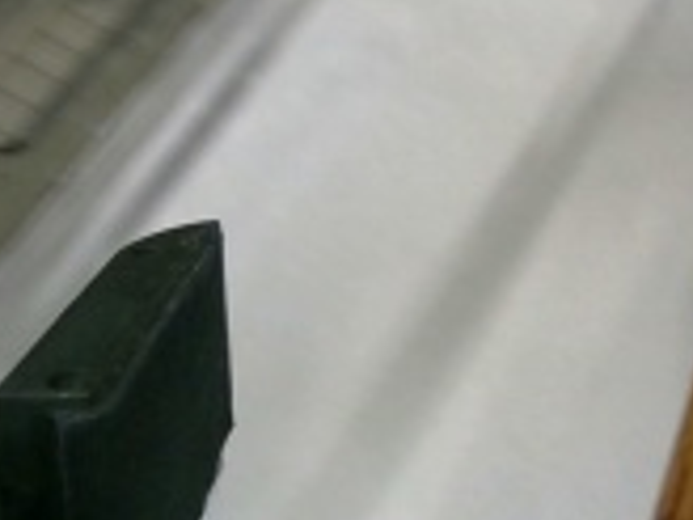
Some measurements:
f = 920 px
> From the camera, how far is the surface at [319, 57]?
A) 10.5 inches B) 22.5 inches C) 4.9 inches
A
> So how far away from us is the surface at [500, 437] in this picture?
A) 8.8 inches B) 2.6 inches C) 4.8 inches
A
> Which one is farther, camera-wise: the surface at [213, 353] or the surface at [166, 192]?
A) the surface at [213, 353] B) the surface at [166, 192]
B
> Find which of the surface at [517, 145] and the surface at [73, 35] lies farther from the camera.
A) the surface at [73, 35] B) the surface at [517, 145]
B
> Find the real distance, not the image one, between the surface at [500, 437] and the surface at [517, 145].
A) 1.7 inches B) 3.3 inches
B
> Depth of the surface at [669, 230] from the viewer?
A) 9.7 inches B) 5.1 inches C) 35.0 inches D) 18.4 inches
A
